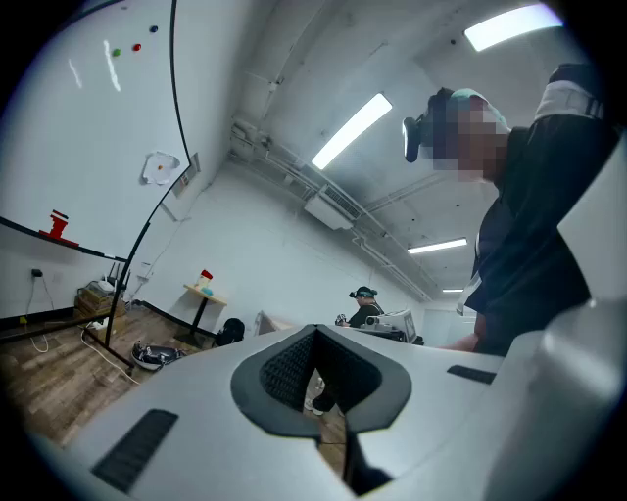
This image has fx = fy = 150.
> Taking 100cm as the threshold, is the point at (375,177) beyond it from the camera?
yep
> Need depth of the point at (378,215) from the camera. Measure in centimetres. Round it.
Approximately 311cm.
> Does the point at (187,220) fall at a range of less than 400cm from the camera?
yep
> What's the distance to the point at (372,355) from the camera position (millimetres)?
64mm from the camera.
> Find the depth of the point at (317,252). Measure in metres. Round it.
3.23m.
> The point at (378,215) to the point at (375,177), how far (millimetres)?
The distance is about 1027mm.
